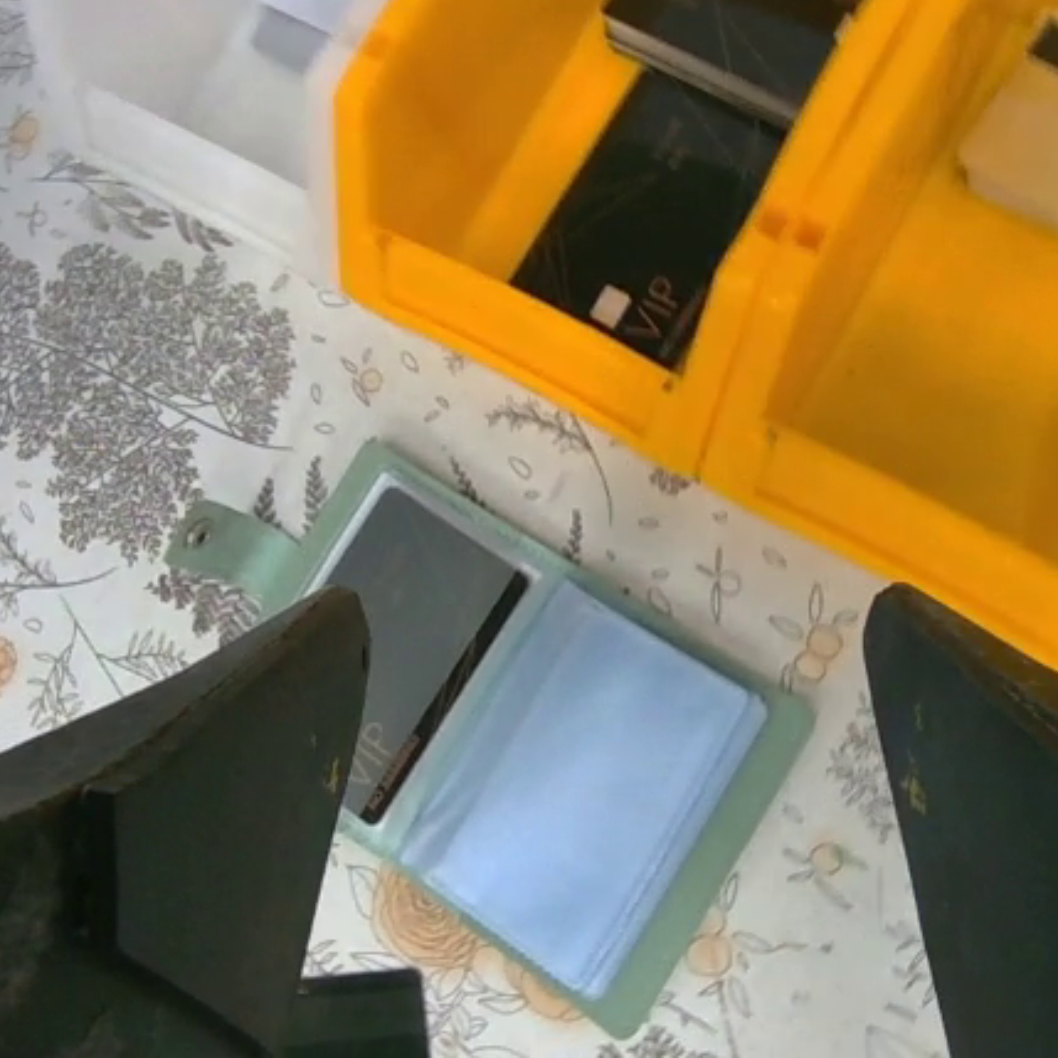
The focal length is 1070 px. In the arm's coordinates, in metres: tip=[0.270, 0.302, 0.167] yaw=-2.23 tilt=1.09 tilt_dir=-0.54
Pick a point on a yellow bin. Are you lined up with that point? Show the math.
Yellow bin: at (1019, 427)
Where the gripper would land, going straight down: (744, 651)
Gap right in the picture ~ 0.079 m
Gap up in the picture ~ 0.061 m
Picture right, in the arm's axes = (cos(yaw), sin(yaw)) = (cos(-2.23), sin(-2.23)) = (-0.612, -0.790)
Picture up, in the arm's axes = (-sin(yaw), cos(yaw)) = (0.790, -0.612)
Move = gap right * picture right + gap up * picture up = 0.079 * (-0.612, -0.790) + 0.061 * (0.790, -0.612) = (0.000, -0.100) m
New position = tip + move = (0.270, 0.302) + (0.000, -0.100) = (0.270, 0.202) m
Distance to move = sqrt(0.000**2 + (-0.100)**2) = 0.100 m
Lined up (within 0.02 m)? 0.100 >= 0.02, so no
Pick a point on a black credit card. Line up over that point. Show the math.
Black credit card: at (437, 588)
Where the gripper would land, going straight down: (744, 651)
Gap right in the picture ~ -0.089 m
Gap up in the picture ~ 0.020 m
Picture right, in the arm's axes = (cos(yaw), sin(yaw)) = (cos(-2.23), sin(-2.23)) = (-0.612, -0.790)
Picture up, in the arm's axes = (-sin(yaw), cos(yaw)) = (0.790, -0.612)
Move = gap right * picture right + gap up * picture up = -0.089 * (-0.612, -0.790) + 0.020 * (0.790, -0.612) = (0.070, 0.058) m
New position = tip + move = (0.270, 0.302) + (0.070, 0.058) = (0.340, 0.360) m
Distance to move = sqrt(0.070**2 + 0.058**2) = 0.091 m
Lined up to begin with (within 0.02 m)? 0.091 >= 0.02, so no
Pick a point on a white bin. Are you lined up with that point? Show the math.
White bin: at (205, 90)
Where the gripper would land, going straight down: (744, 651)
Gap right in the picture ~ -0.182 m
Gap up in the picture ~ 0.198 m
Picture right, in the arm's axes = (cos(yaw), sin(yaw)) = (cos(-2.23), sin(-2.23)) = (-0.612, -0.790)
Picture up, in the arm's axes = (-sin(yaw), cos(yaw)) = (0.790, -0.612)
Move = gap right * picture right + gap up * picture up = -0.182 * (-0.612, -0.790) + 0.198 * (0.790, -0.612) = (0.268, 0.023) m
New position = tip + move = (0.270, 0.302) + (0.268, 0.023) = (0.538, 0.325) m
Distance to move = sqrt(0.268**2 + 0.023**2) = 0.269 m
Lined up (within 0.02 m)? 0.269 >= 0.02, so no
